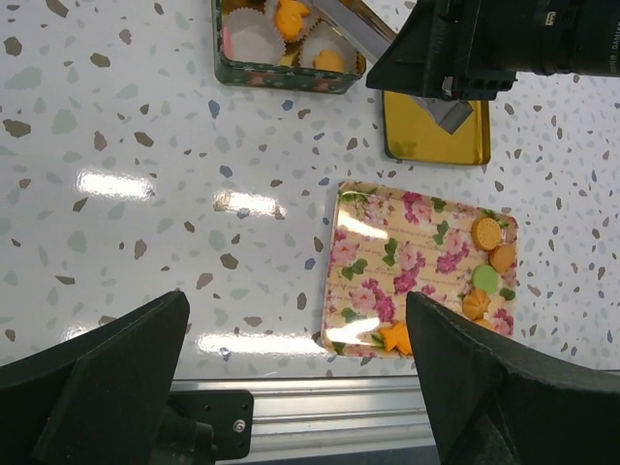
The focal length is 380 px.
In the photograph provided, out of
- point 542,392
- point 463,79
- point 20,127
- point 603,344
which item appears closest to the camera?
point 542,392

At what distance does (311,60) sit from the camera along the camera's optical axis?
0.461 m

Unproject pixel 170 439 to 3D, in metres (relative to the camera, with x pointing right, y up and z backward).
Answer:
(-0.107, -0.149, -0.274)

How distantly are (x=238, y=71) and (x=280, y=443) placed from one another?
41.9cm

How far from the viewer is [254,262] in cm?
43.7

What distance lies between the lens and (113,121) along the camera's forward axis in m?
0.395

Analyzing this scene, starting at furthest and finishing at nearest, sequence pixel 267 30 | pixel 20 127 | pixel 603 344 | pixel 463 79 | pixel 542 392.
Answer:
pixel 603 344
pixel 267 30
pixel 20 127
pixel 463 79
pixel 542 392

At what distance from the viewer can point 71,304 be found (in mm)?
372

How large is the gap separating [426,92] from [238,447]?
0.399m

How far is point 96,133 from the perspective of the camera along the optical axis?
15.32 inches

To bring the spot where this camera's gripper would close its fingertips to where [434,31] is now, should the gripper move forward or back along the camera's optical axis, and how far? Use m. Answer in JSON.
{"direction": "forward", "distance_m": 0.108}

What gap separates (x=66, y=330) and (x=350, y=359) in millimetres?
312

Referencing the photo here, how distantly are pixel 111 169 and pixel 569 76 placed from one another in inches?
28.57

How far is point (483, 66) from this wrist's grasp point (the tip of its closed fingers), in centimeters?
22.1

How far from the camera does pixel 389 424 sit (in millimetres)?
479

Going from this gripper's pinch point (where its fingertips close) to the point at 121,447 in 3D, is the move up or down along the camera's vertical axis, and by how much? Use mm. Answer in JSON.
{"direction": "down", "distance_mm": 30}

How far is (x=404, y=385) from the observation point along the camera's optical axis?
1.615 feet

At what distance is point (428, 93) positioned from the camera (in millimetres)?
273

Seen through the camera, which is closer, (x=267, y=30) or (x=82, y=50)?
(x=82, y=50)

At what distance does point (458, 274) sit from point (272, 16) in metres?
0.411

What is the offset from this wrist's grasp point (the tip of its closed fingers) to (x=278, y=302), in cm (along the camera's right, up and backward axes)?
(-3.6, -5.4, -29.6)

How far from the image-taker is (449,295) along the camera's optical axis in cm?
52.0

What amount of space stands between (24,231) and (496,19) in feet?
1.436

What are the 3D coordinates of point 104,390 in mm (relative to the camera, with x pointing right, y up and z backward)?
(-50, -37, -88)

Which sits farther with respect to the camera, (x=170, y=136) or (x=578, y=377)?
(x=170, y=136)

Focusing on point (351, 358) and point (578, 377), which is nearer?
point (578, 377)

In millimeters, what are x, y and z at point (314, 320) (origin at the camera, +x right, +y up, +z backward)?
(-2, -102, -457)
